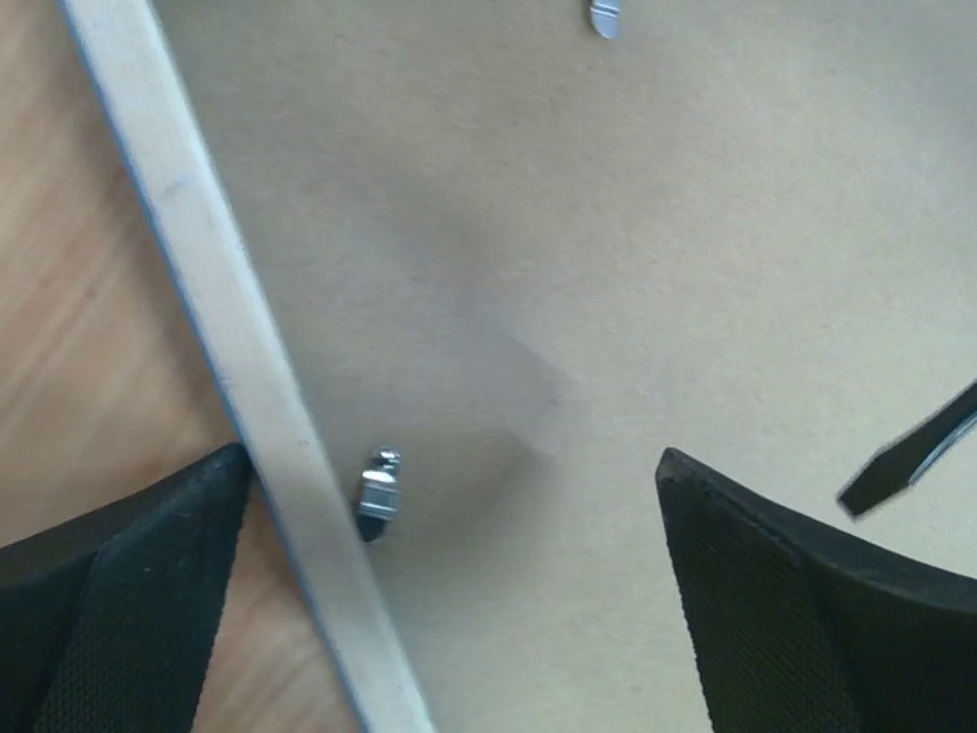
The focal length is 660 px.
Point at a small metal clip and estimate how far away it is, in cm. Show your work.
Position in the image: (377, 500)
Edge pixels: (371, 541), (387, 446)
Span in the image = √((387 − 371)² + (541 − 446)²) = 96 px
Actual span ≈ 2.3 cm
Distance from the camera = focal length × actual span / span in the image = 660 × 2.3 / 96 = 15.8 cm
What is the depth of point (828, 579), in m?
0.080
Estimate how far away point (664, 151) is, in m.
0.192
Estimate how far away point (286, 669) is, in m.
0.161
